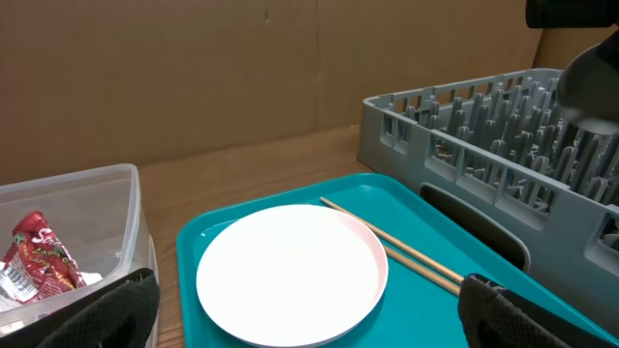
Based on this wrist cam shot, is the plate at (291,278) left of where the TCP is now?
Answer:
yes
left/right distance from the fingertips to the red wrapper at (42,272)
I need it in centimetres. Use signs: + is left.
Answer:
21.1
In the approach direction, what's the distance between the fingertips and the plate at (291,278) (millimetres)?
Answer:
165
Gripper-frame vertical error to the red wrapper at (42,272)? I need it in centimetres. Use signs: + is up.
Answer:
-10.4
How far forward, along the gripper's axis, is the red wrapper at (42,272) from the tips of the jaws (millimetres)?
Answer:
114
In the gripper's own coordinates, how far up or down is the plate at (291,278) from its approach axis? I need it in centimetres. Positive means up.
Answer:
-15.9
